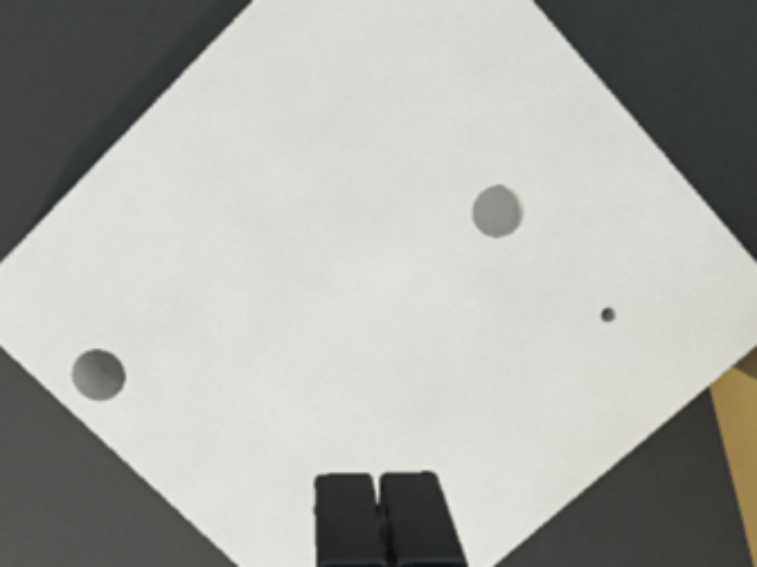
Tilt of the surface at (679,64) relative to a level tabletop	0 deg
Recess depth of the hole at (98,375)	3 cm
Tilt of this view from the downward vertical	11 deg
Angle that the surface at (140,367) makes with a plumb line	90 deg
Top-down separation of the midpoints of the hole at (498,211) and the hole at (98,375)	16 cm
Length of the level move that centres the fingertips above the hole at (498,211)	7 cm
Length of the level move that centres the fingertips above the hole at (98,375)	9 cm
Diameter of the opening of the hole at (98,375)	2 cm
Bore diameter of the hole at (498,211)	2 cm
